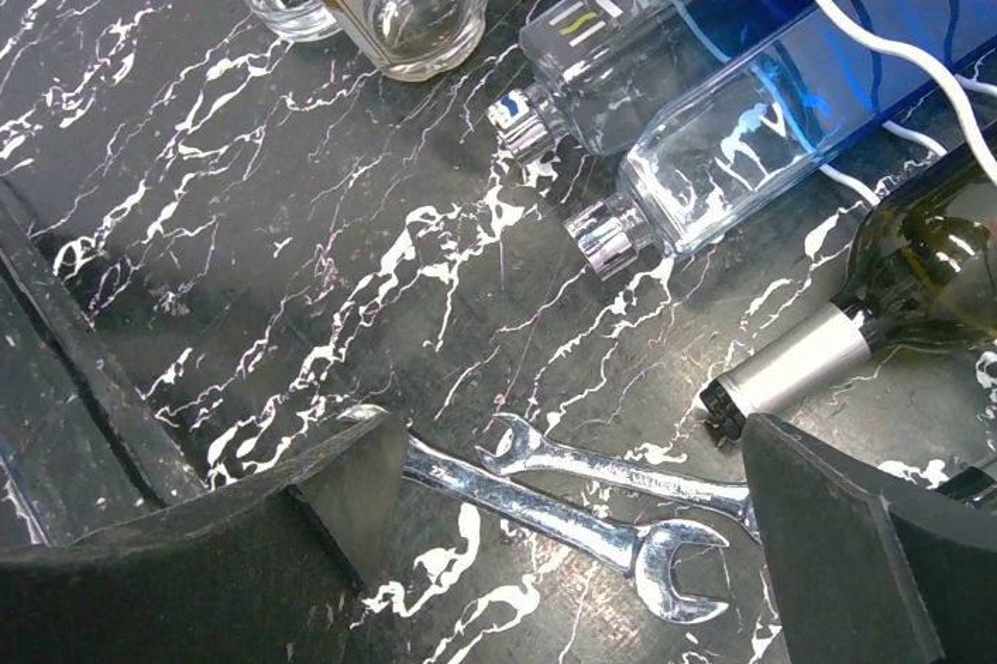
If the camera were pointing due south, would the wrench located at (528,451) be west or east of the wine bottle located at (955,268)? east
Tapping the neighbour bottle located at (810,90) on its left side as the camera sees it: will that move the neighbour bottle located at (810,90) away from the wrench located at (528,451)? yes
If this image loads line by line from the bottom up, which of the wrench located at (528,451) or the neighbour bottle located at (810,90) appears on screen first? the wrench
